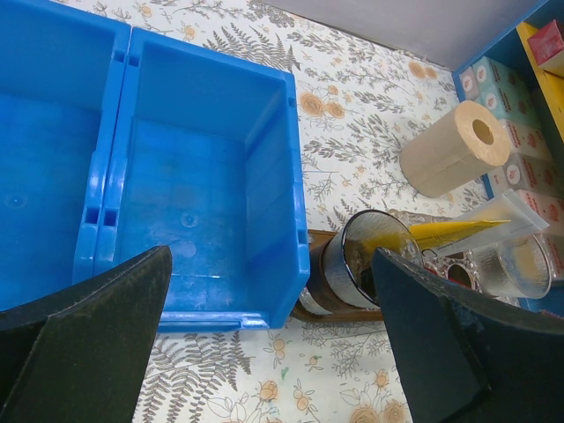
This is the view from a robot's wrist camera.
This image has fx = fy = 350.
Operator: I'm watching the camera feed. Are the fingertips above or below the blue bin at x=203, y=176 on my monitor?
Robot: below
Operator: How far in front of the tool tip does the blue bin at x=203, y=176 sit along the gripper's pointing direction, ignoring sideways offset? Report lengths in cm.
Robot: about 19.6 cm
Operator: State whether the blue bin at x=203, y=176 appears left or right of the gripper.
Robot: left
